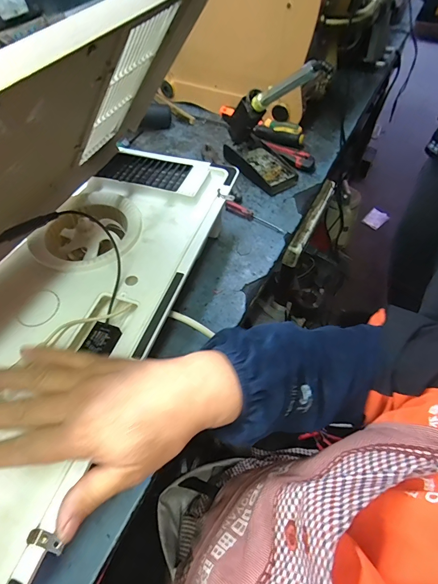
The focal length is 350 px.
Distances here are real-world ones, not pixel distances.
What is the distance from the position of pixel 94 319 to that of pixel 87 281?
5.5 centimetres

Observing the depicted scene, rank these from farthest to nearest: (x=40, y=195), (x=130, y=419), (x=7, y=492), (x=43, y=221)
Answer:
(x=40, y=195), (x=43, y=221), (x=7, y=492), (x=130, y=419)

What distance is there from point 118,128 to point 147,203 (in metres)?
0.128

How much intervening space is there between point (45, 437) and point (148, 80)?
1.465ft

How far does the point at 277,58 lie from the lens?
763mm

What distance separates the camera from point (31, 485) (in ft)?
0.973

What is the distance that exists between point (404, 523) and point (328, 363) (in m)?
0.145

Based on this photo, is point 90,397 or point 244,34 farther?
point 244,34

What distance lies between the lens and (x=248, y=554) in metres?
0.274

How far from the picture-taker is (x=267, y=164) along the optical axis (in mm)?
719

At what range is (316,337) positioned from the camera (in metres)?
0.353

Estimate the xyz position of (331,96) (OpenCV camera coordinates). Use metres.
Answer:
(0.286, -0.498, 0.887)

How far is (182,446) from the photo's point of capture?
28.2 centimetres

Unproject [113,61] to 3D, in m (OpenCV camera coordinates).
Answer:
(-0.101, -0.222, 0.335)

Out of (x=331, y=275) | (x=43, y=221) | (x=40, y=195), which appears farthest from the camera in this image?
(x=331, y=275)

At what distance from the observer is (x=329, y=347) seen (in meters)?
0.347

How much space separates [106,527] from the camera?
36.3 cm

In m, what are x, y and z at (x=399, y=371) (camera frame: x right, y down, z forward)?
(0.166, 0.073, 0.319)

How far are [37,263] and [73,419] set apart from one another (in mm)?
262

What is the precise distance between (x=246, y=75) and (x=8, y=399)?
2.913 ft

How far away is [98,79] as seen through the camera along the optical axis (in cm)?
34.3

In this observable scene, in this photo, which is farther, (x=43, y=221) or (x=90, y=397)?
(x=43, y=221)
